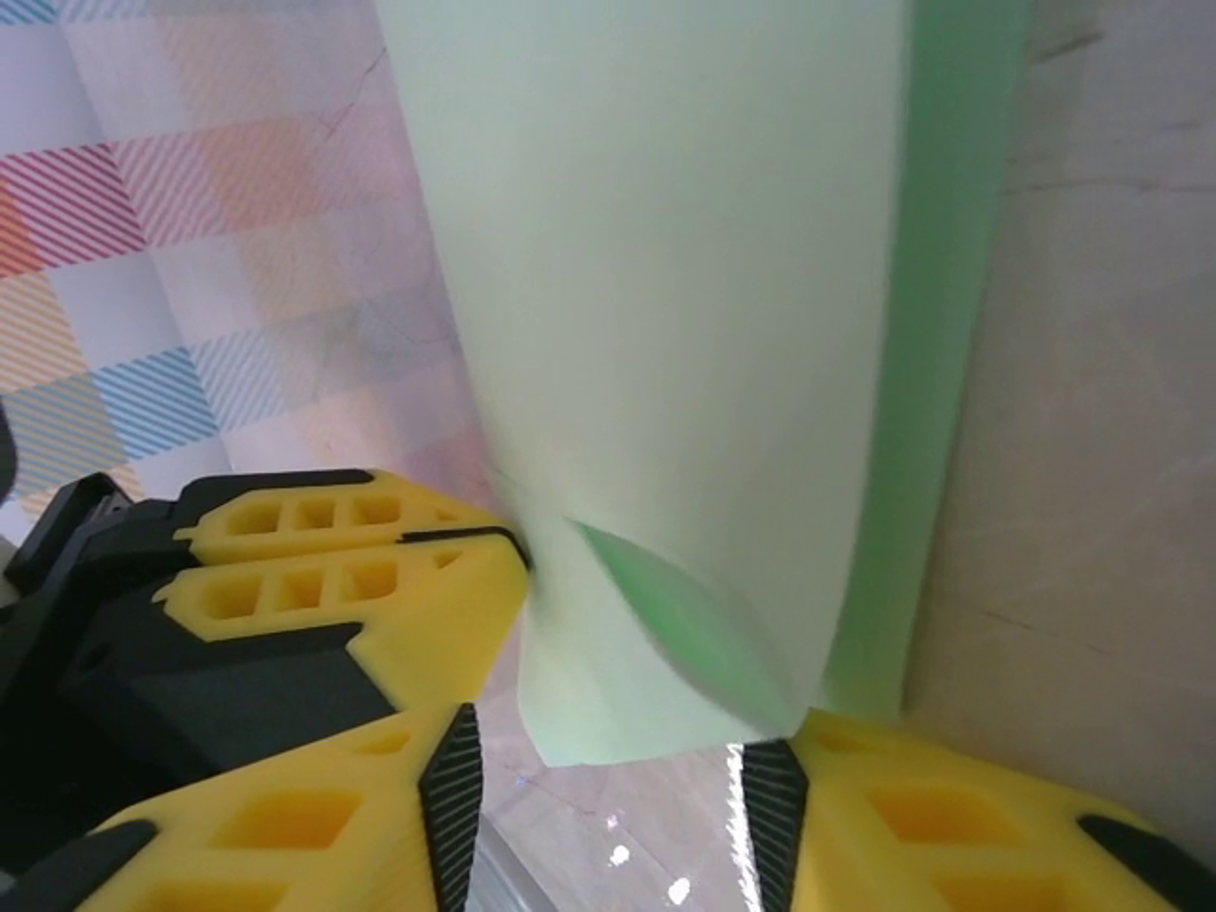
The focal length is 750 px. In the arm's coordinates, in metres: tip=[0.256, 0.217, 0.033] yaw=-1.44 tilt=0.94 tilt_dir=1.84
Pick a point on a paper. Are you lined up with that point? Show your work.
Paper: at (660, 181)
Spot straight below the gripper: (729, 664)
Offset right in the picture ≈ -0.020 m
Offset up in the picture ≈ 0.060 m
Picture right, in the arm's axes = (cos(yaw), sin(yaw)) = (cos(-1.44), sin(-1.44)) = (0.130, -0.991)
Picture up, in the arm's axes = (-sin(yaw), cos(yaw)) = (0.991, 0.130)
Move = offset right × picture right + offset up × picture up = -0.020 × (0.130, -0.991) + 0.060 × (0.991, 0.130) = (0.057, 0.028) m
Target = tip + move = (0.256, 0.217) + (0.057, 0.028) = (0.313, 0.245) m
Length of the move = √(0.057² + 0.028²) = 0.064 m
Lined up (within 0.02 m)? 0.064 ≥ 0.02, so no
